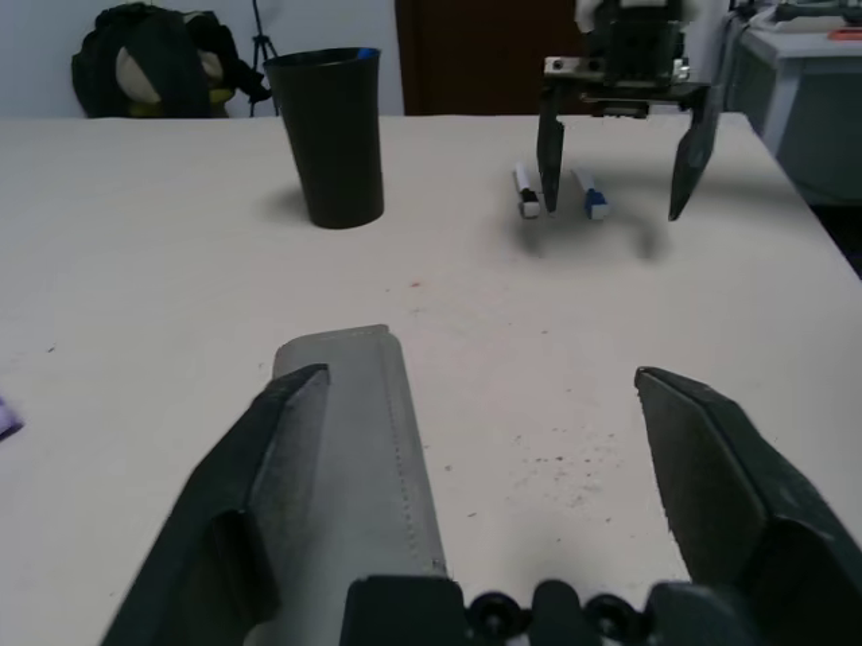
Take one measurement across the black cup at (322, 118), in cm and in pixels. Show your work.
Actual size: about 13.3 cm
Endpoints: (321, 50), (326, 226)
Apparent size = sqrt((326 - 321)^2 + (226 - 50)^2) = 176 px
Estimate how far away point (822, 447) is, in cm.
19.8
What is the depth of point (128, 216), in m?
0.460
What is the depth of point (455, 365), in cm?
25.6
